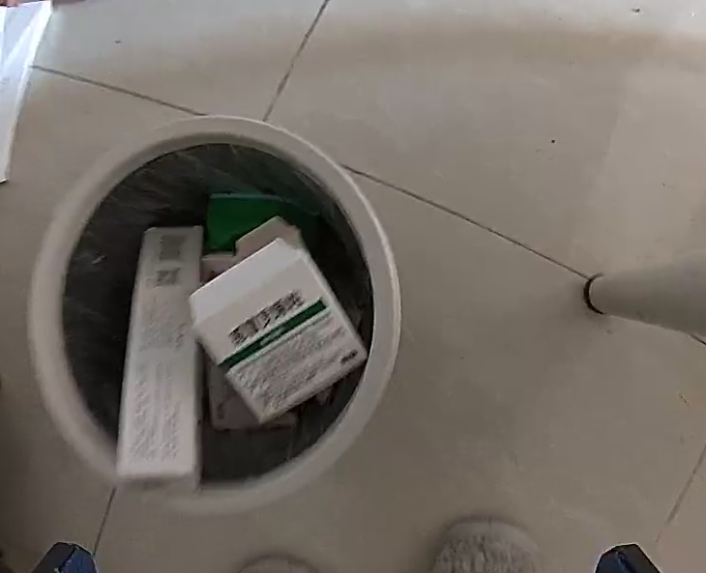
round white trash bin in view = yes
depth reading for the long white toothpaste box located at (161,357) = 34 centimetres
